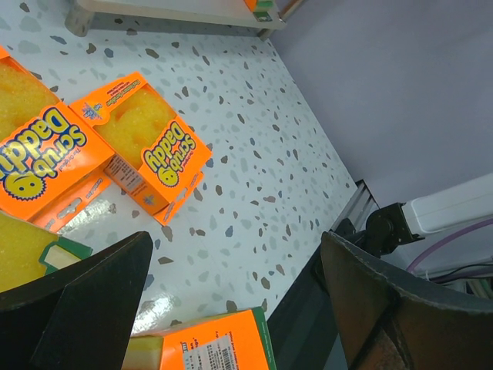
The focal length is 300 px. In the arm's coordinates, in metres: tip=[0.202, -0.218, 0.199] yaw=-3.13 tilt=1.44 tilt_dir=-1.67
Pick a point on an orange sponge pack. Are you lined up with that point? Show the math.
Orange sponge pack: at (162, 157)
Going straight down, the gripper lands at: (101, 299)
Error right in the image ≈ 0.015 m
Error up in the image ≈ 0.143 m
Image right, in the arm's axes = (cos(yaw), sin(yaw)) = (cos(-3.13), sin(-3.13)) = (-1.000, -0.012)
Image up, in the arm's axes = (-sin(yaw), cos(yaw)) = (0.012, -1.000)
Move = error right * image right + error up * image up = 0.015 * (-1.000, -0.012) + 0.143 * (0.012, -1.000) = (-0.013, -0.143) m
Target = tip + move = (0.202, -0.218) + (-0.013, -0.143) = (0.189, -0.361) m
Distance to move = sqrt((-0.013)^2 + (-0.143)^2) = 0.144 m
Lined up (within 0.02 m)? 0.144 >= 0.02, so no
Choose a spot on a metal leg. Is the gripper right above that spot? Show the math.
Metal leg: at (78, 21)
Going straight down, the gripper lands at: (101, 299)
Error right in the image ≈ -0.109 m
Error up in the image ≈ 0.289 m
Image right, in the arm's axes = (cos(yaw), sin(yaw)) = (cos(-3.13), sin(-3.13)) = (-1.000, -0.012)
Image up, in the arm's axes = (-sin(yaw), cos(yaw)) = (0.012, -1.000)
Move = error right * image right + error up * image up = -0.109 * (-1.000, -0.012) + 0.289 * (0.012, -1.000) = (0.112, -0.288) m
Target = tip + move = (0.202, -0.218) + (0.112, -0.288) = (0.314, -0.506) m
Distance to move = sqrt(0.112^2 + (-0.288)^2) = 0.309 m
Lined up (within 0.02 m)? 0.309 >= 0.02, so no
